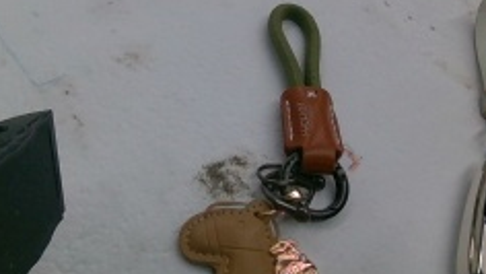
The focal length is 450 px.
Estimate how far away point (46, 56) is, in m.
0.197
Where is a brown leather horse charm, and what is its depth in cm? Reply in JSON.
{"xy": [229, 233], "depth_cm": 15.2}
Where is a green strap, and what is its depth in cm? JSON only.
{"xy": [291, 13], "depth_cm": 24.0}
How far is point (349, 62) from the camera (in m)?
0.228
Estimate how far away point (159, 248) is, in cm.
15.0
